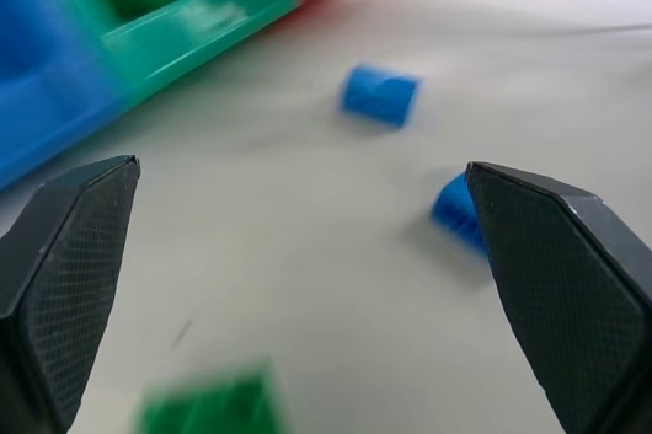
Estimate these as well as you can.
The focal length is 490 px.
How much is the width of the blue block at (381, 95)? 3.0cm.
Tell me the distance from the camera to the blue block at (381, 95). 21.7cm.
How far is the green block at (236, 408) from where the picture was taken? 10.5cm.
